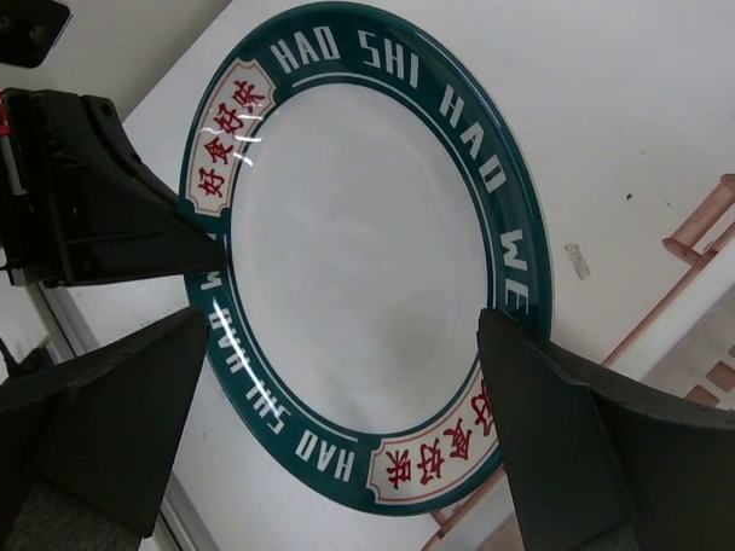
Q1. How far forward is the dish rack seen at (693,308), measured from the fingertips along where the gripper points?
A1. The dish rack seen at (693,308) is 0.030 m ahead.

Q2. would 0.03 m of forward travel leave the gripper short of the plate seen at (354,170)
True or false?
A2. true

Q3. Is the dish rack seen at (693,308) right of the gripper or left of it?
A3. Right, I think.

Q4. In the left-right direction, how far is the plate seen at (354,170) from the fingers?
A4. Something like 0.004 m to the right.

